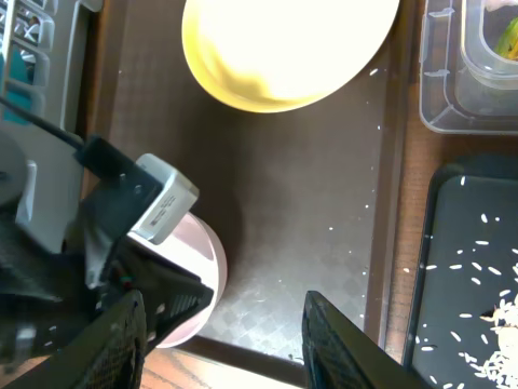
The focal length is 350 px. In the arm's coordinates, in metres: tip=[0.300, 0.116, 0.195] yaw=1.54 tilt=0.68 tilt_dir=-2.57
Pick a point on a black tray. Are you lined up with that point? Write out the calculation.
Black tray: at (510, 185)
Where the gripper would land, going straight down: (327, 264)
Offset right in the picture ≈ 0.120 m
Offset up in the picture ≈ 0.057 m
Picture right, in the arm's axes = (cos(yaw), sin(yaw)) = (cos(1.54), sin(1.54)) = (0.031, 1.000)
Picture up, in the arm's axes = (-sin(yaw), cos(yaw)) = (-1.000, 0.031)
Move = offset right × picture right + offset up × picture up = 0.120 × (0.031, 1.000) + 0.057 × (-1.000, 0.031) = (-0.053, 0.122) m
New position = tip + move = (0.300, 0.116) + (-0.053, 0.122) = (0.247, 0.238) m
Length of the move = √((-0.053)² + 0.122²) = 0.133 m
Lined up (within 0.02 m)? 0.133 ≥ 0.02, so no
